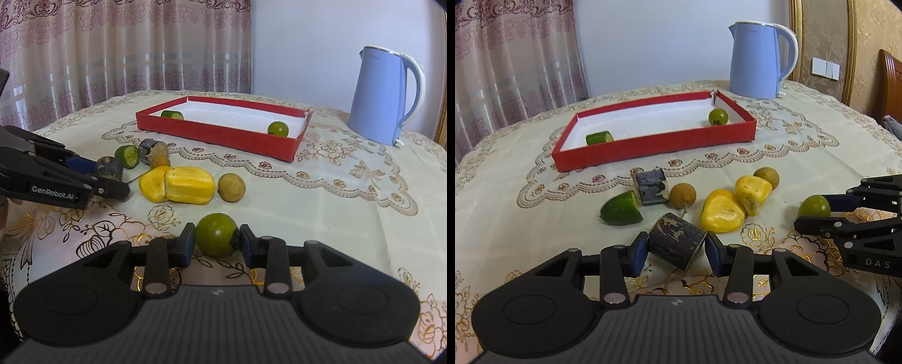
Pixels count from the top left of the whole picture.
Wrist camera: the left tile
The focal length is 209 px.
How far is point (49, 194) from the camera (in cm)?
10.8
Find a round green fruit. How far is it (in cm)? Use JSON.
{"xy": [216, 234], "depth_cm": 12.6}
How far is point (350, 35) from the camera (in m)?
0.73
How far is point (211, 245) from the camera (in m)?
0.13
